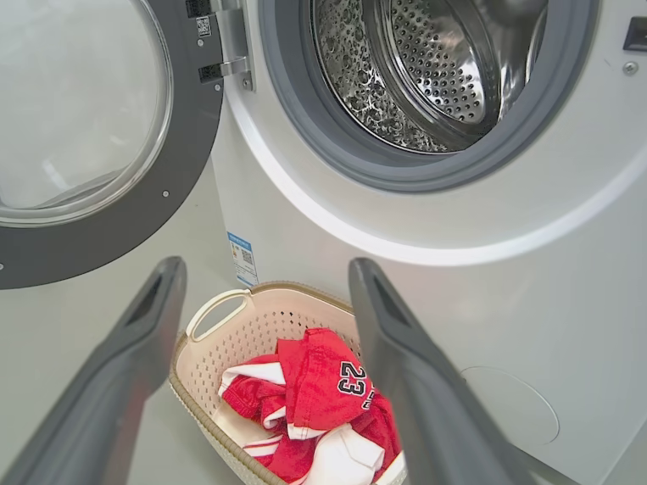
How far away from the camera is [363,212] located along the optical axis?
52.3 centimetres

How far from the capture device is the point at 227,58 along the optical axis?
0.516 metres

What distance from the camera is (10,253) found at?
39.3cm

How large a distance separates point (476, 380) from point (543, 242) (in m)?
0.200

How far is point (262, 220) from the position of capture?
0.632 m

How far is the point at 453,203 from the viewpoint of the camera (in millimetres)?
449

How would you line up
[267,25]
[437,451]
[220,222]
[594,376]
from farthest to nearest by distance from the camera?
1. [220,222]
2. [267,25]
3. [594,376]
4. [437,451]

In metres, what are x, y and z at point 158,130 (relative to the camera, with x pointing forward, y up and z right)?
(0.445, 0.127, -0.185)

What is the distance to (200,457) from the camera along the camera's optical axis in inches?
20.92

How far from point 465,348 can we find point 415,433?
18.12 inches

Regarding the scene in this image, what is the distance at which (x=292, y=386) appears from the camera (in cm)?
50.2

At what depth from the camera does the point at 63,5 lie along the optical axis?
13.34 inches

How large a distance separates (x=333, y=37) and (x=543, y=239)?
0.501 meters

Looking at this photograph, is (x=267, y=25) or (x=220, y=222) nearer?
(x=267, y=25)

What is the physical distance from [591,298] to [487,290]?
3.42 inches

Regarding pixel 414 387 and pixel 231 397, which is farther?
pixel 231 397

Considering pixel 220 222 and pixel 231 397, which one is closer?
pixel 231 397

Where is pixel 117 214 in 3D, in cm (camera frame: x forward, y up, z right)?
(46.0, 3.5, -24.4)

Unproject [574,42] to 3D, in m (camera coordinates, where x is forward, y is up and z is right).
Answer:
(0.330, 0.141, 0.175)

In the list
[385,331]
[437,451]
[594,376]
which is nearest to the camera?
[437,451]

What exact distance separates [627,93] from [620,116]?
16 mm

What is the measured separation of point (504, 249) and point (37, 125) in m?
0.462

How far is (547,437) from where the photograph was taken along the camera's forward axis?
494 millimetres
